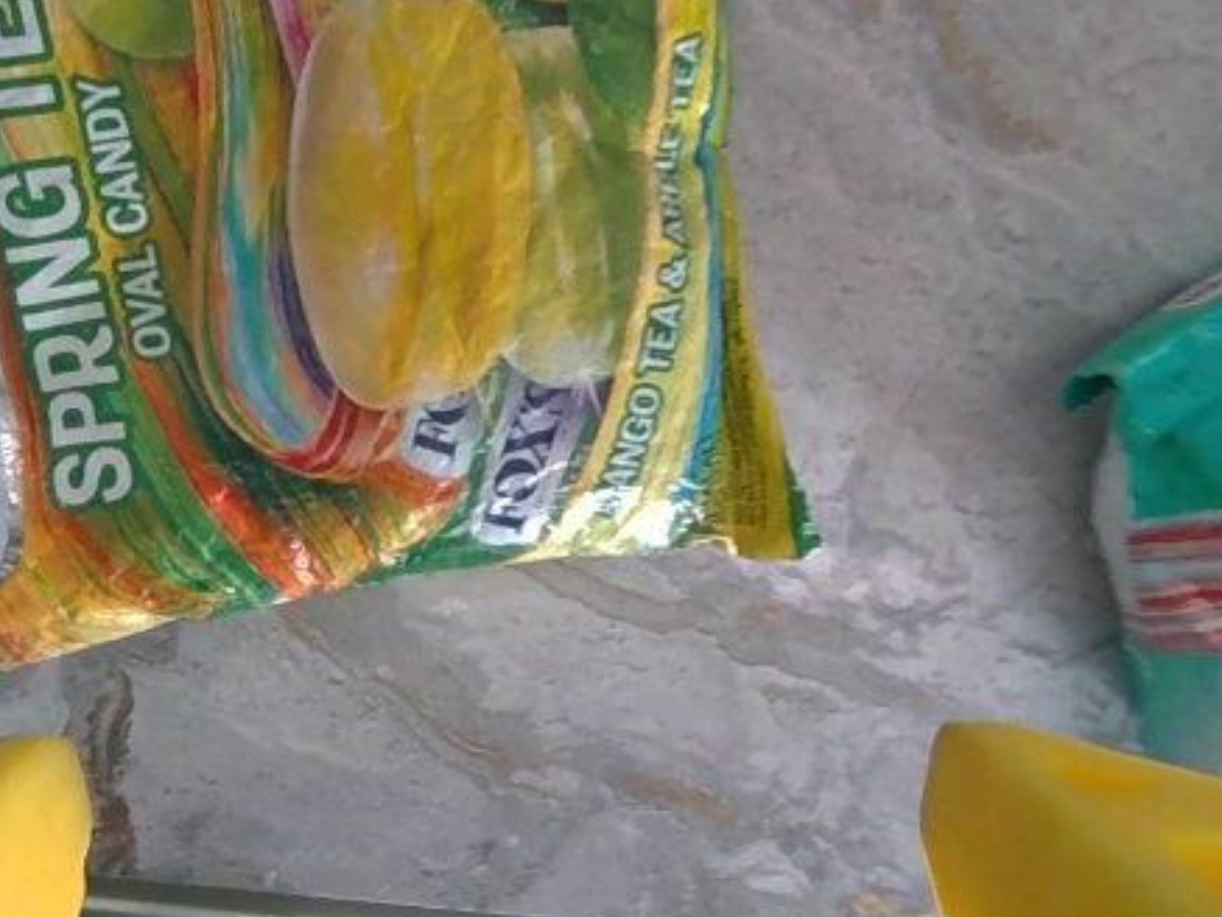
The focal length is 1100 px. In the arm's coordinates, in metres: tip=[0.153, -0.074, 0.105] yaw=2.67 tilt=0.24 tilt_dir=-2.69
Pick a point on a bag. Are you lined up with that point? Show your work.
Bag: pixel (194, 110)
Spot straight below the gripper: (436, 522)
Offset right in the picture: about -0.028 m
Offset up in the picture: about 0.055 m
Picture right, in the arm's axes = (cos(yaw), sin(yaw)) = (cos(2.67), sin(2.67)) = (-0.891, 0.454)
Picture up, in the arm's axes = (-sin(yaw), cos(yaw)) = (-0.454, -0.891)
Move = offset right * picture right + offset up * picture up = -0.028 * (-0.891, 0.454) + 0.055 * (-0.454, -0.891) = (0.000, -0.062) m
New position = tip + move = (0.153, -0.074) + (0.000, -0.062) = (0.153, -0.136) m
Length of the move = sqrt(0.000^2 + (-0.062)^2) = 0.062 m
Lined up (within 0.02 m)? 0.062 >= 0.02, so no
